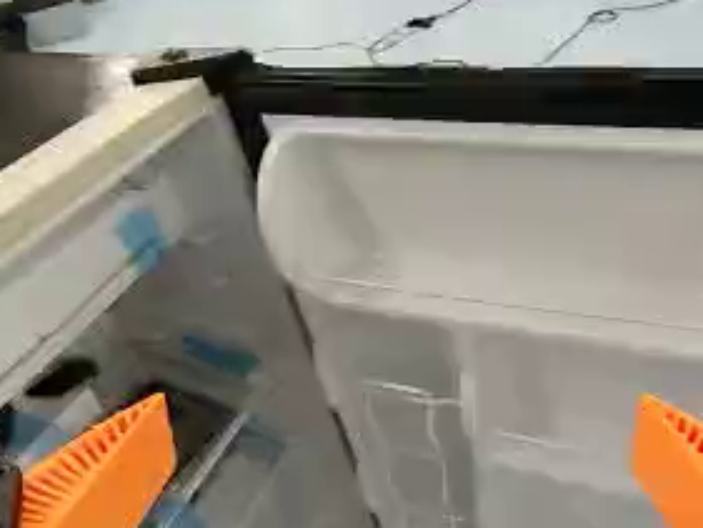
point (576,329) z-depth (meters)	0.43
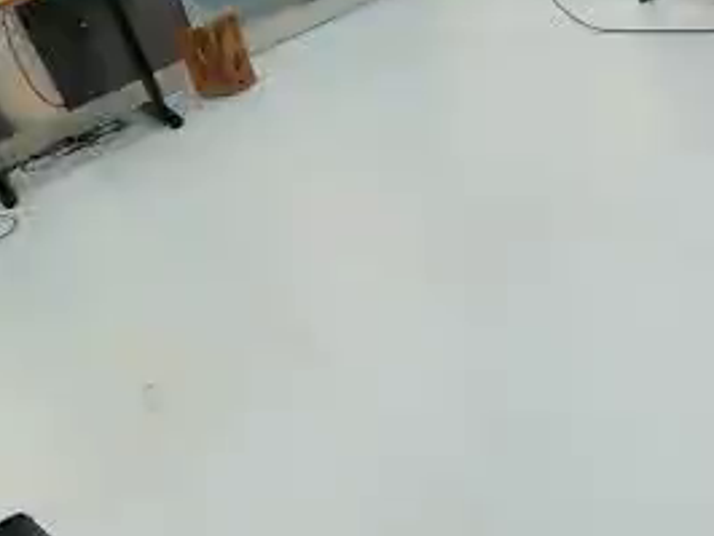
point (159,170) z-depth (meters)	3.10
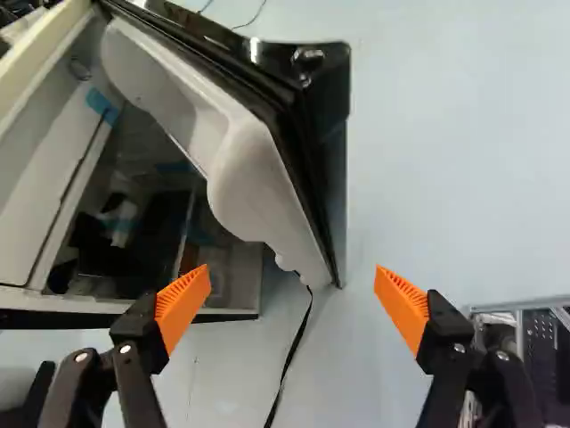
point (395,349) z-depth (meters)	0.70
